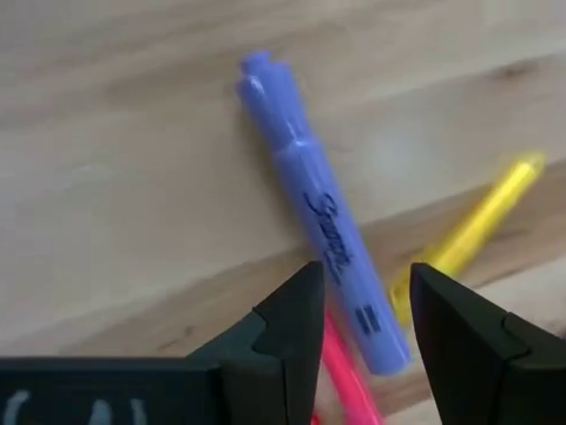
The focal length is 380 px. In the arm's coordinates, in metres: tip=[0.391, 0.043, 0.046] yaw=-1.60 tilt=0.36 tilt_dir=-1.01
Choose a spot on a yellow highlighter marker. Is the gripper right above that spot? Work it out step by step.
Yellow highlighter marker: at (478, 223)
Going straight down, the gripper lands at: (347, 261)
Gap right in the image ≈ 0.055 m
Gap up in the image ≈ 0.010 m
Image right, in the arm's axes = (cos(yaw), sin(yaw)) = (cos(-1.60), sin(-1.60)) = (-0.029, -1.000)
Image up, in the arm's axes = (-sin(yaw), cos(yaw)) = (1.000, -0.029)
Move = gap right * image right + gap up * image up = 0.055 * (-0.029, -1.000) + 0.010 * (1.000, -0.029) = (0.008, -0.055) m
New position = tip + move = (0.391, 0.043) + (0.008, -0.055) = (0.399, -0.012) m
Distance to move = sqrt(0.008^2 + (-0.055)^2) = 0.056 m
Lined up (within 0.02 m)? 0.056 >= 0.02, so no
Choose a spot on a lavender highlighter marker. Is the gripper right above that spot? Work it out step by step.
Lavender highlighter marker: at (318, 218)
Going straight down, the gripper lands at: (347, 261)
Gap right in the image ≈ -0.010 m
Gap up in the image ≈ 0.016 m
Image right, in the arm's axes = (cos(yaw), sin(yaw)) = (cos(-1.60), sin(-1.60)) = (-0.029, -1.000)
Image up, in the arm's axes = (-sin(yaw), cos(yaw)) = (1.000, -0.029)
Move = gap right * image right + gap up * image up = -0.010 * (-0.029, -1.000) + 0.016 * (1.000, -0.029) = (0.016, 0.010) m
New position = tip + move = (0.391, 0.043) + (0.016, 0.010) = (0.407, 0.053) m
Distance to move = sqrt(0.016^2 + 0.010^2) = 0.019 m
Lined up (within 0.02 m)? 0.019 < 0.02, so yes
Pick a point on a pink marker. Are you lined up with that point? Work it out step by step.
Pink marker: at (342, 372)
Going straight down, the gripper lands at: (347, 261)
Gap right in the image ≈ 0.001 m
Gap up in the image ≈ -0.050 m
Image right, in the arm's axes = (cos(yaw), sin(yaw)) = (cos(-1.60), sin(-1.60)) = (-0.029, -1.000)
Image up, in the arm's axes = (-sin(yaw), cos(yaw)) = (1.000, -0.029)
Move = gap right * image right + gap up * image up = 0.001 * (-0.029, -1.000) + (-0.050) * (1.000, -0.029) = (-0.050, 0.000) m
New position = tip + move = (0.391, 0.043) + (-0.050, 0.000) = (0.341, 0.043) m
Distance to move = sqrt((-0.050)^2 + 0.000^2) = 0.050 m
Lined up (within 0.02 m)? 0.050 >= 0.02, so no
